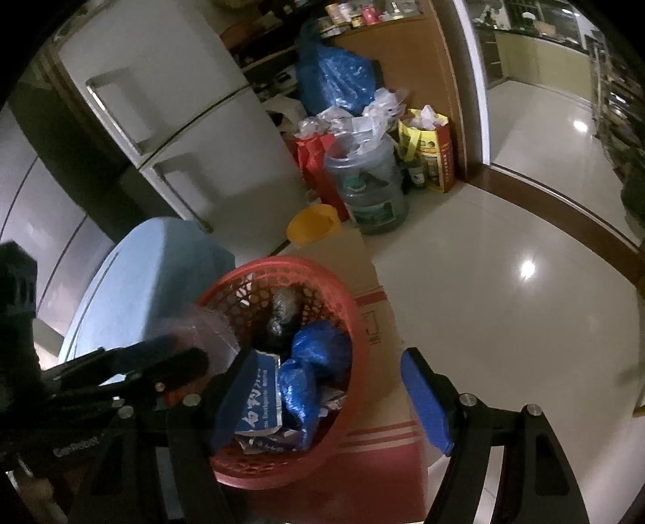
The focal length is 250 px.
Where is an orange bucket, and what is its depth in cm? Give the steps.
Position in the image: (315, 224)
Endpoints: (286, 234), (337, 214)
Size in the image = √((337 − 286)² + (234 − 214)²) = 55 px
Actual size ≈ 19.4 cm
Depth = focal length × actual size ÷ size in the image = 250 × 19.4 ÷ 55 = 88.2 cm
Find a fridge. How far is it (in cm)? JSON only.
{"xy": [182, 121], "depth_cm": 60.3}
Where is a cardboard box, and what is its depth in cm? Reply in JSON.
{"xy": [375, 282], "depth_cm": 36.4}
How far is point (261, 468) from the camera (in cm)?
17.4
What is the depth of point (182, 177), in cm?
71.3
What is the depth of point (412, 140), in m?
0.806
